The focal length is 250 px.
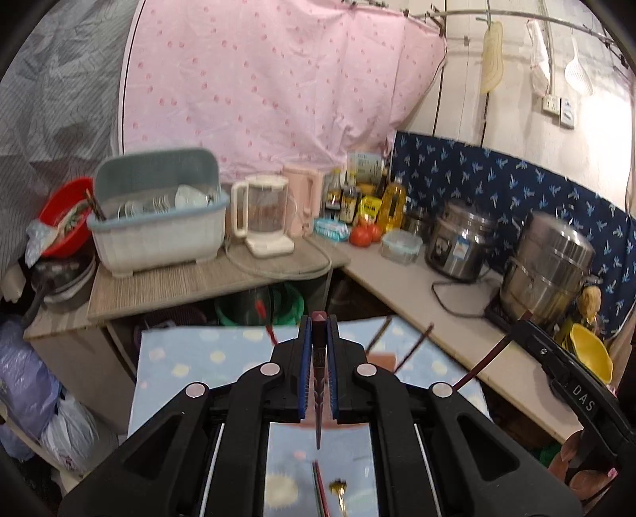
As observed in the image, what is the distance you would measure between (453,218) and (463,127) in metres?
0.597

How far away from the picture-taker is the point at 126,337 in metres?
0.556

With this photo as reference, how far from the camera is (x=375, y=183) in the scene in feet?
4.091

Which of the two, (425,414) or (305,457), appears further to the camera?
(305,457)

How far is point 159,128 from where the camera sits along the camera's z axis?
58.0 centimetres

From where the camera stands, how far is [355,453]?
314mm

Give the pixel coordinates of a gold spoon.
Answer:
[338,487]

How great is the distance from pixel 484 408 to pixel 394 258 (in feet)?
2.002

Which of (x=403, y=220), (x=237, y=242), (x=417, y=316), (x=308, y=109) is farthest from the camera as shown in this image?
(x=403, y=220)

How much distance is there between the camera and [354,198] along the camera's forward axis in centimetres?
109.5

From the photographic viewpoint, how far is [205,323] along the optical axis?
77.3cm

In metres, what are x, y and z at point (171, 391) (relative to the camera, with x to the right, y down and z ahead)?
(-0.281, 0.253, 0.354)

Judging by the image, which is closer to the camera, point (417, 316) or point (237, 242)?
point (417, 316)

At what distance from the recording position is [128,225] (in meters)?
0.447

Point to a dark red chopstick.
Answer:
(318, 414)

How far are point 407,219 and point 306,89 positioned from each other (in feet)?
2.374

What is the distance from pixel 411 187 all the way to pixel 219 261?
1034mm

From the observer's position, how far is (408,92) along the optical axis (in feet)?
3.246

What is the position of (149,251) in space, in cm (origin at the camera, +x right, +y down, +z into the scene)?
(-43.5, -1.7, 52.3)

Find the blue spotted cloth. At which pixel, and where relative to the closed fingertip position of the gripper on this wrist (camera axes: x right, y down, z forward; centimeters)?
(190,366), offset (-26.1, 18.7, 28.7)
